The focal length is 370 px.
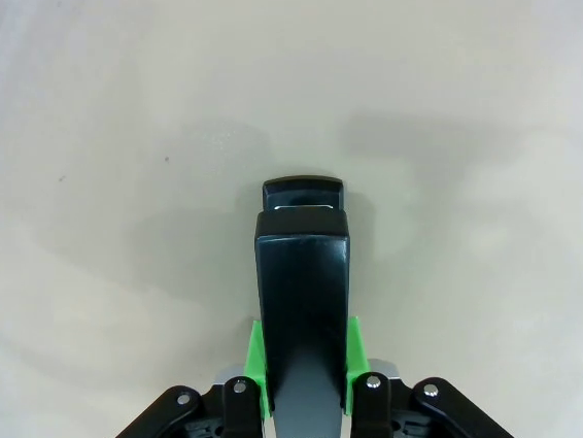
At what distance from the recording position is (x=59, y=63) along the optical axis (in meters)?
0.151

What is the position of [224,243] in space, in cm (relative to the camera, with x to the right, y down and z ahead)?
(-3.0, 1.1, 16.4)

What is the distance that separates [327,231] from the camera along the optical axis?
0.322 ft

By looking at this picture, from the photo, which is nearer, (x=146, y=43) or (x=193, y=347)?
(x=146, y=43)

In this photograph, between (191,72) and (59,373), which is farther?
(59,373)

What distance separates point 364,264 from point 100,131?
0.136 metres

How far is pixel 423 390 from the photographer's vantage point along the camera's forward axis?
9.5cm

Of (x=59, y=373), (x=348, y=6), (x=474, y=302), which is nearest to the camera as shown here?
(x=348, y=6)

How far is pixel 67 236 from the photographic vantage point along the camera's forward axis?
0.170 metres

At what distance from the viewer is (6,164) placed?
0.539ft

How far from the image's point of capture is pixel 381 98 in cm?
14.6

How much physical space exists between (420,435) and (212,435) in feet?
0.199

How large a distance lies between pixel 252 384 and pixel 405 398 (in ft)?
0.148

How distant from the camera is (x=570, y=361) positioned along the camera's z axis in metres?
0.165

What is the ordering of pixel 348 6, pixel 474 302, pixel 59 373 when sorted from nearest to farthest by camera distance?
pixel 348 6 < pixel 474 302 < pixel 59 373

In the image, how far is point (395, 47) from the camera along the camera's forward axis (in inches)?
5.53

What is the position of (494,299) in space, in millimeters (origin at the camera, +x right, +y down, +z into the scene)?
(99, 38, 160)

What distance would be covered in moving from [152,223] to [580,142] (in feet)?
0.682

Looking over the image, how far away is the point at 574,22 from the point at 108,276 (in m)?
0.267

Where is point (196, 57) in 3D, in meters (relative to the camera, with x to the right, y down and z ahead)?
(-0.041, -0.069, 0.147)

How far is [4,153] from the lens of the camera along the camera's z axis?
16.3 cm

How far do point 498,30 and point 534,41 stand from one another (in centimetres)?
2.0

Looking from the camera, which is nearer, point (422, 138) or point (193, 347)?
point (422, 138)
